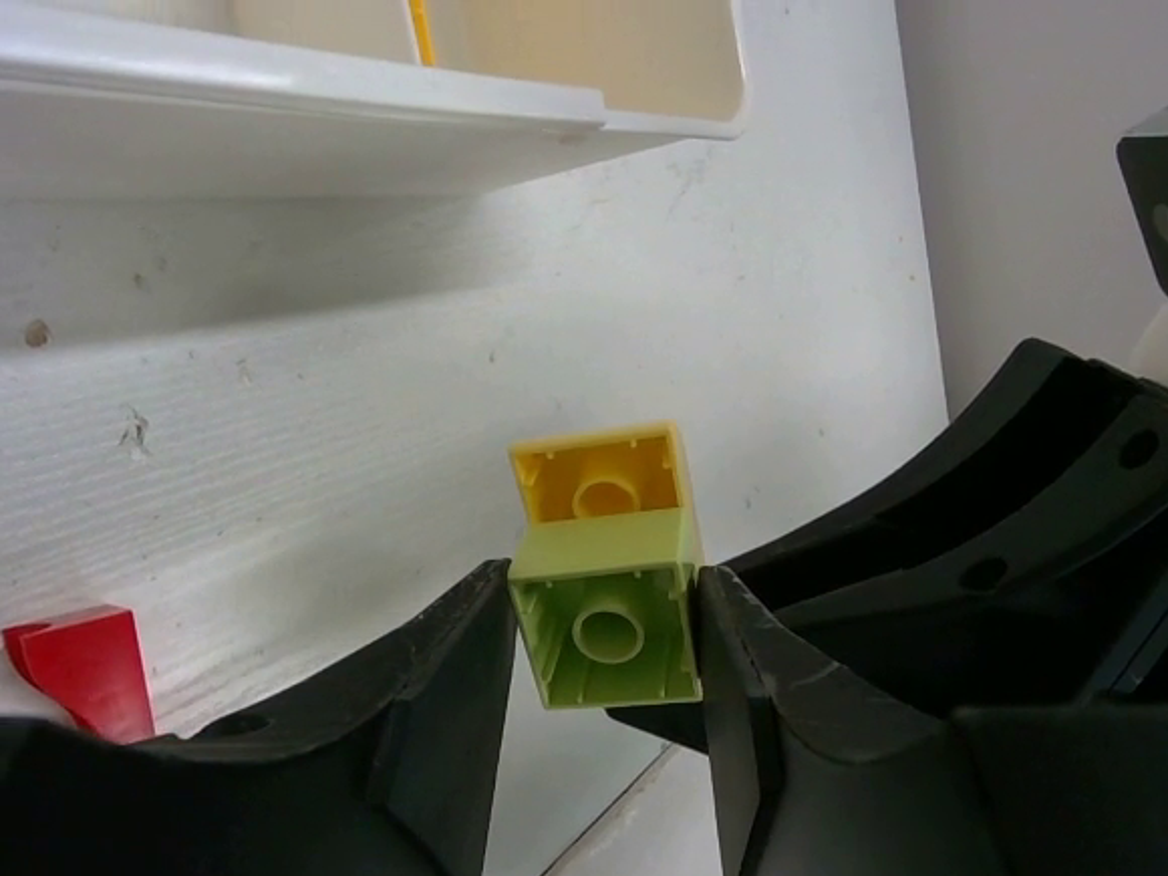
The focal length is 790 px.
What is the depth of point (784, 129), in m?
0.41
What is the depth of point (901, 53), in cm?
58.7
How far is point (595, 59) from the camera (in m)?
0.23
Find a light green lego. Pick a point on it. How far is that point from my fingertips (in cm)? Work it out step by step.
Where the fingertips would meet: pixel (618, 580), depth ≈ 14.9 cm
Light green lego: pixel (601, 585), depth ≈ 14.5 cm
Forward = object depth - fingertip depth = 14.5 - 14.9 = -0.4 cm
Right of the fingertips ≈ -0.3 cm
Down from the fingertips ≈ 0.0 cm
Distance = sqrt(forward^2 + right^2 + down^2) = sqrt((-0.4)^2 + (-0.3)^2 + 0.0^2) = 0.5 cm
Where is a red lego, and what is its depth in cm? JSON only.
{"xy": [83, 659], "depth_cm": 15.7}
